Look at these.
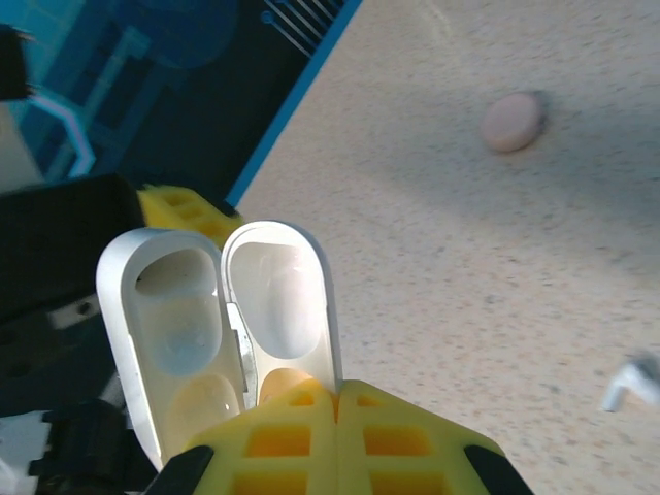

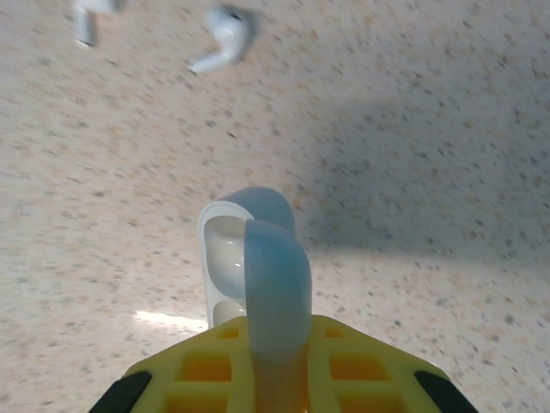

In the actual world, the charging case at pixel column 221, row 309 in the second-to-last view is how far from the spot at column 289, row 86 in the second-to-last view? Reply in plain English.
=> The straight-line distance between the charging case at pixel column 221, row 309 in the second-to-last view and the spot at column 289, row 86 in the second-to-last view is 66.7 centimeters.
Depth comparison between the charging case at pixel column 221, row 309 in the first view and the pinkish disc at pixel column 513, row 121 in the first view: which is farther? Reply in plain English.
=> Checking the charging case at pixel column 221, row 309 in the first view against the pinkish disc at pixel column 513, row 121 in the first view, the farther from the camera turns out to be the pinkish disc.
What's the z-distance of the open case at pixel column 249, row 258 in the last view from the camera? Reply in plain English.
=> From the lens, the open case at pixel column 249, row 258 in the last view is about 6.7 centimeters away.
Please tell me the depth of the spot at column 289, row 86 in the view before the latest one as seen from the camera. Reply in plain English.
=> The camera is separated from the spot at column 289, row 86 in the view before the latest one by 69.9 centimeters.
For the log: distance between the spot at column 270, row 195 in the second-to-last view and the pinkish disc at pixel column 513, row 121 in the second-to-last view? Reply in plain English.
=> The actual distance between the spot at column 270, row 195 in the second-to-last view and the pinkish disc at pixel column 513, row 121 in the second-to-last view is close to 35.6 centimeters.
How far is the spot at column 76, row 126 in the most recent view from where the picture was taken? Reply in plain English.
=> The spot at column 76, row 126 in the most recent view appears at a camera distance of 17.4 centimeters.
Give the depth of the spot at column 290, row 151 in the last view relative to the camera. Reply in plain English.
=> In camera coordinates, the spot at column 290, row 151 in the last view has a depth of 15.5 centimeters.
